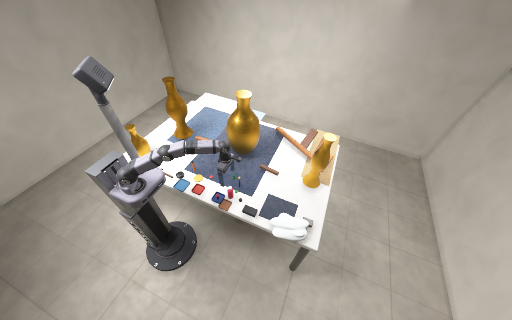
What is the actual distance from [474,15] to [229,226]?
322.3 cm

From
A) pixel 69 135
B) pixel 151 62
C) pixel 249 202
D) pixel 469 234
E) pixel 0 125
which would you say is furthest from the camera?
pixel 151 62

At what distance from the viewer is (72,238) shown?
201.8 cm

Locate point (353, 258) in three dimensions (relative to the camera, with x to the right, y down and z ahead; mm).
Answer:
(1002, 1013, 2025)

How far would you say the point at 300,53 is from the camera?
273.9 cm

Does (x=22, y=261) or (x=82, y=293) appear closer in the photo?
(x=82, y=293)

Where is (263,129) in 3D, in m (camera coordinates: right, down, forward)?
(0.085, -0.345, 2.229)

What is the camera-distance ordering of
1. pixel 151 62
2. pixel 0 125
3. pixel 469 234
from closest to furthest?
pixel 469 234 < pixel 0 125 < pixel 151 62

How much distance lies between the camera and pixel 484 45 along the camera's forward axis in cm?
200.2

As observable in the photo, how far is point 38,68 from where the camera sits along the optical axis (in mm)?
2127

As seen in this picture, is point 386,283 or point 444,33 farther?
point 444,33

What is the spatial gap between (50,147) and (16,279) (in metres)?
1.47

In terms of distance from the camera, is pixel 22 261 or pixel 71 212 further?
pixel 71 212

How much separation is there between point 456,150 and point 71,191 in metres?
4.69

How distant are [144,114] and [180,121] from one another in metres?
2.05

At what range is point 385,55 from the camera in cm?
237.7

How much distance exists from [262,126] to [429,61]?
2.05 meters

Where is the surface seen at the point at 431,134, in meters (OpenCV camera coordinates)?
(2.457, -0.357, 2.758)

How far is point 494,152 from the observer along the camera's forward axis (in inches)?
74.40

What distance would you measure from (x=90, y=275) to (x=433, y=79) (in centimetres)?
419.1

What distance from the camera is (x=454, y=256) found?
75.67 inches

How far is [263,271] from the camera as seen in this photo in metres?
1.90

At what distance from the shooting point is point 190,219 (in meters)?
2.22
